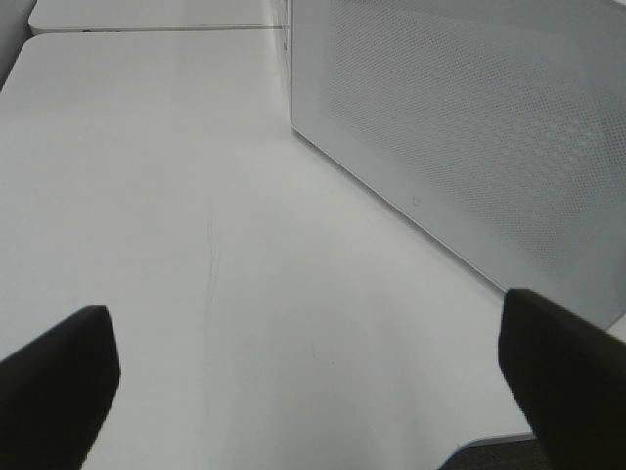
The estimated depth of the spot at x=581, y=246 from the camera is 320 mm.
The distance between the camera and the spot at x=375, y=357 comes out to 370 mm.
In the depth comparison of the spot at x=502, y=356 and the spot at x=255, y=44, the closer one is the spot at x=502, y=356.
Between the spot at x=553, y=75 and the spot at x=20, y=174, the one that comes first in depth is the spot at x=553, y=75.
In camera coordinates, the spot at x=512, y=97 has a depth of 307 mm.
